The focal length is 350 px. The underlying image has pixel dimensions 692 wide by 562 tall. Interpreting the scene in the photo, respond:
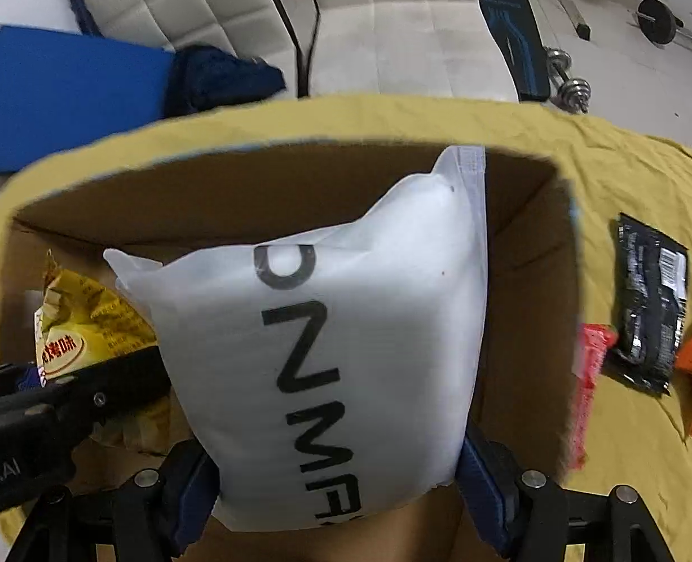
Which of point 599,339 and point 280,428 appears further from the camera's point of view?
point 599,339

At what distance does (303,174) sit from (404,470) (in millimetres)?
127

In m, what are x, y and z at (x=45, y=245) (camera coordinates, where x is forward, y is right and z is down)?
(0.201, -0.240, -0.037)

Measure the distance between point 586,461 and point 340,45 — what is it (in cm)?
82.2

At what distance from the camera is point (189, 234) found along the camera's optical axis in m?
0.232

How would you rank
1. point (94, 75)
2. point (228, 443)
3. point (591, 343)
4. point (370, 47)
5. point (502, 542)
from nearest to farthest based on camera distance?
1. point (502, 542)
2. point (228, 443)
3. point (591, 343)
4. point (94, 75)
5. point (370, 47)

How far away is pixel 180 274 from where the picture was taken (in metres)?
0.067

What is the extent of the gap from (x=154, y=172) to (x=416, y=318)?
0.490 feet

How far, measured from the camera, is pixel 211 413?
74mm

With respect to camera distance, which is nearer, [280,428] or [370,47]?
[280,428]

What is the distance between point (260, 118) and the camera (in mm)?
269

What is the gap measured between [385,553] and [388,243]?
23.5 centimetres

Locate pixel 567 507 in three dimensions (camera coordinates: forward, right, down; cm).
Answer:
(5.5, 5.2, 5.0)

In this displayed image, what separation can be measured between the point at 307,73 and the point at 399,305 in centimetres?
74.8

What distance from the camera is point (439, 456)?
0.088 meters

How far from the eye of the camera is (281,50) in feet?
2.210

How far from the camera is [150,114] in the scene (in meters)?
0.583

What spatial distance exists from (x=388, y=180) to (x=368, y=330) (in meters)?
0.099

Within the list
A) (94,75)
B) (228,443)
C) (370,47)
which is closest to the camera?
(228,443)

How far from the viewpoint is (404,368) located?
0.076 metres

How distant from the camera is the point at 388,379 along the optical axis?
0.249 ft

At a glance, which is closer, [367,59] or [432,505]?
[432,505]

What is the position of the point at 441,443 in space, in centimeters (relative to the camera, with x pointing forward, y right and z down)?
(8.6, 2.7, 4.4)
